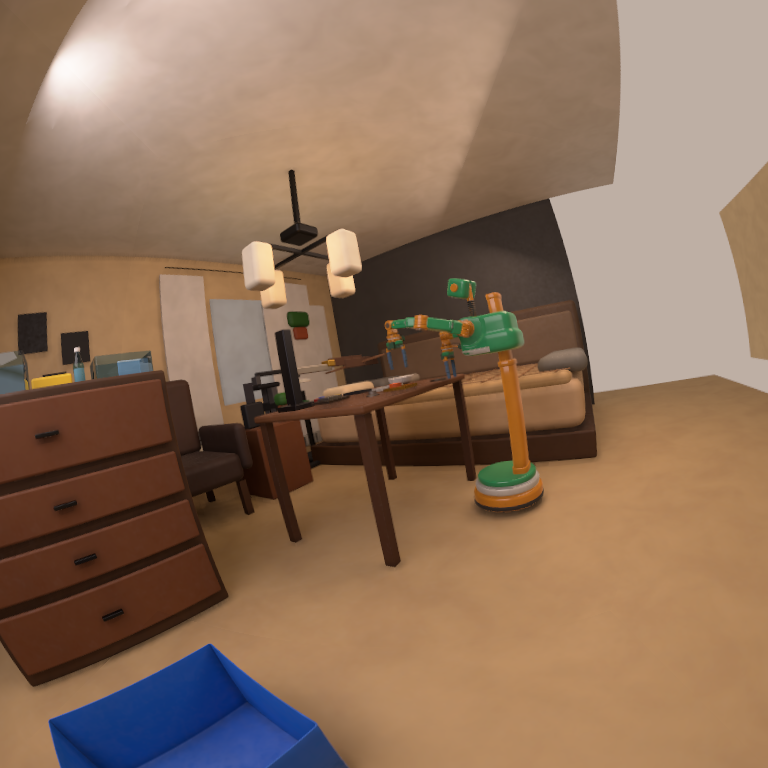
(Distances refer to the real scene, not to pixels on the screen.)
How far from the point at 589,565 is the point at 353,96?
295.0cm

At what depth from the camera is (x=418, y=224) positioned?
422.3 cm

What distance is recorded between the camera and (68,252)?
2.233 metres

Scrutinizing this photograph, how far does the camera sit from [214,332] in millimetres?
3882

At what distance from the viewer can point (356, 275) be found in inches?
216.91

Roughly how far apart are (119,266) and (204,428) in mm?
2259

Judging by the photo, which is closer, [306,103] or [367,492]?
[306,103]

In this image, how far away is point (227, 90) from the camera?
1.339 m

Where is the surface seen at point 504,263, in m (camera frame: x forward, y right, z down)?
(4.151, 1.636, -1.636)

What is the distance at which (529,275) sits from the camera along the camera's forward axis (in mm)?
3992

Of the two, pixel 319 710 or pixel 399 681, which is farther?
pixel 399 681

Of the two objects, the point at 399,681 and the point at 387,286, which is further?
the point at 387,286

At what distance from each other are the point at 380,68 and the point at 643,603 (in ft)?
9.679

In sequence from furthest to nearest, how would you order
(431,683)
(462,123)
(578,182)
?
(578,182) → (462,123) → (431,683)

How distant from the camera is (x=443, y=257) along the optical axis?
4.622 meters

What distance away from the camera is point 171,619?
967mm

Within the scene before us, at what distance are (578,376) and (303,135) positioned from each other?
294.9cm

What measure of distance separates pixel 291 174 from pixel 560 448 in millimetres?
3134

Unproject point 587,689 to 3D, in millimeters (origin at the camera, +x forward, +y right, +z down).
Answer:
(492, 529, 794)

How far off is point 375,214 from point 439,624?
13.182 feet

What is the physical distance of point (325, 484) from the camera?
113.50 inches

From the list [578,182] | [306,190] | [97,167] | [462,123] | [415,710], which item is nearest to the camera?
[415,710]

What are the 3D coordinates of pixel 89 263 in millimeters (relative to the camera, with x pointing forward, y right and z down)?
(2511, -3246, -1328)
